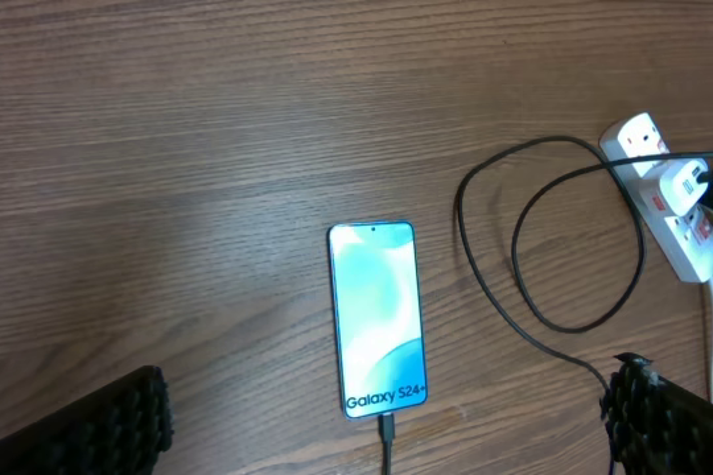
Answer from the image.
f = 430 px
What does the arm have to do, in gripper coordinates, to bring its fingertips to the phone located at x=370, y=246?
left 5 millimetres, then down 91 millimetres, then forward 249 millimetres
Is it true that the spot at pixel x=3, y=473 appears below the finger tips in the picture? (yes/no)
yes
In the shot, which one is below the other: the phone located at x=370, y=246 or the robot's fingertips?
the robot's fingertips
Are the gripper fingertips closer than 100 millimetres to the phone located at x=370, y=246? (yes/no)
no
